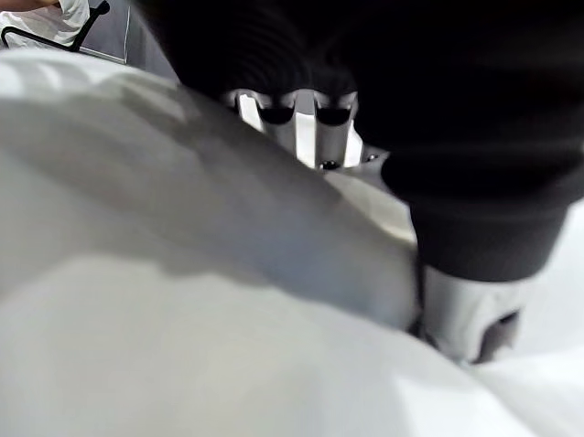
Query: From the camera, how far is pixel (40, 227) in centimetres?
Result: About 6.5 centimeters.
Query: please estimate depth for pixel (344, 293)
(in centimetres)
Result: About 7.5 centimeters.
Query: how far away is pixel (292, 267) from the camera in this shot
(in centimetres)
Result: About 7.5 centimeters.
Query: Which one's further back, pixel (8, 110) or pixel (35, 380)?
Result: Pixel (8, 110).
